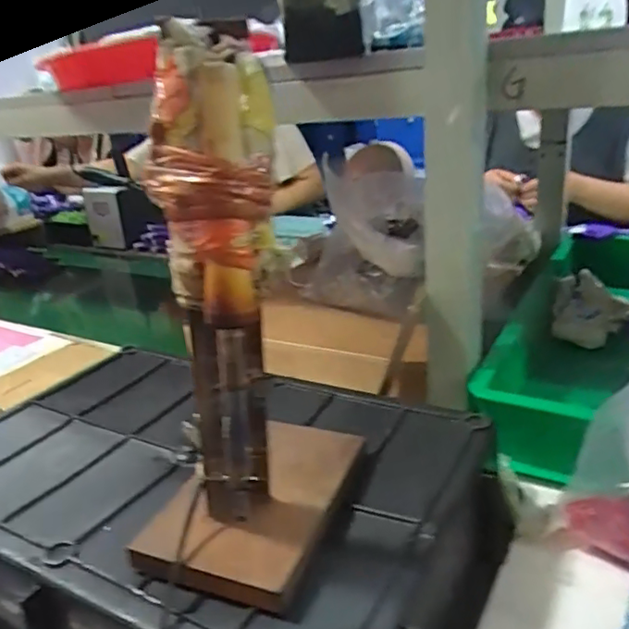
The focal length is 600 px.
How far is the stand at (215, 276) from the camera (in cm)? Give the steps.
Edge pixels: (248, 47), (234, 603)
Real size ~ 31.9 cm
Apparent size = sqrt((248 - 234)**2 + (603 - 47)**2) = 556 px
Distance = focal length * real size / apparent size = 600 * 31.9 / 556 = 34.4 cm
